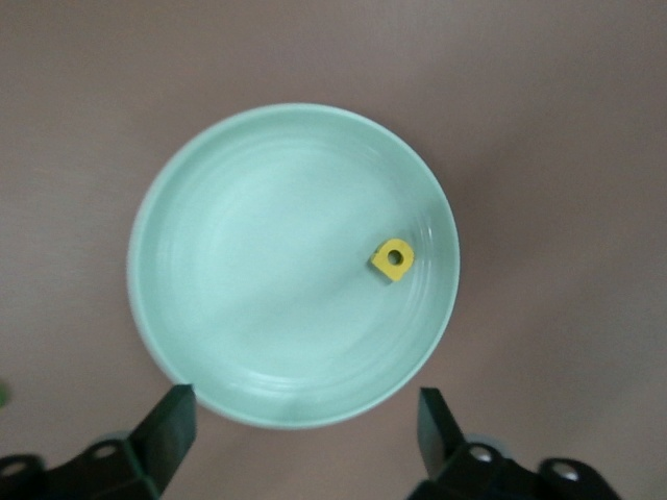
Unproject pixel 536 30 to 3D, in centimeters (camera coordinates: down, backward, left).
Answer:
(-14.9, -27.0, -13.5)

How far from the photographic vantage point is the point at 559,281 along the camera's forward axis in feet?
0.997

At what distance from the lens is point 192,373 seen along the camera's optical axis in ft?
0.805

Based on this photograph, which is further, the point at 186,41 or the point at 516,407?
the point at 516,407

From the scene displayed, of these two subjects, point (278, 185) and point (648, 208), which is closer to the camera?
point (278, 185)

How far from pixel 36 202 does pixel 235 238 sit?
0.116 metres

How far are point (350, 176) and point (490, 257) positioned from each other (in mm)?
120

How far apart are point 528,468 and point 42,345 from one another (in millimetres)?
370

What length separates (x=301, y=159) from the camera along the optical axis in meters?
0.250

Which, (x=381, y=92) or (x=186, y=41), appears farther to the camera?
(x=381, y=92)

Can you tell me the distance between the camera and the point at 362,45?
0.253m

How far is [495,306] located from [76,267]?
0.284 meters

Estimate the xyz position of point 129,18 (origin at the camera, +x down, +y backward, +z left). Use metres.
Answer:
(-0.134, -0.228, 0.118)

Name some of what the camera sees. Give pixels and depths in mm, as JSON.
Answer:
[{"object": "green plate", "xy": [208, 313], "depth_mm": 254}]

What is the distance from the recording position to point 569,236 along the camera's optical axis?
0.299 metres

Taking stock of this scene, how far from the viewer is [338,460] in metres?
0.297

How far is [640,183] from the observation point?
11.90 inches

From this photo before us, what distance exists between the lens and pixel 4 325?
0.243 m
